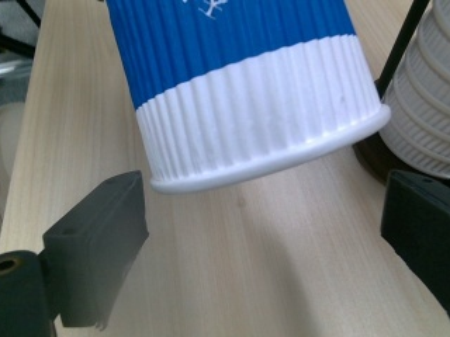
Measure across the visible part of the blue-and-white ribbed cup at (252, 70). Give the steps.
Actual size ≈ 5.7 cm
Opposite edges: (134, 101), (359, 44)
Size in the image = √((359 − 134)² + (101 − 44)²) = 232 px
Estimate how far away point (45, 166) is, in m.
0.209
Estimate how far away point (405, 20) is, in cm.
14.6
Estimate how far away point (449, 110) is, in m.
0.140
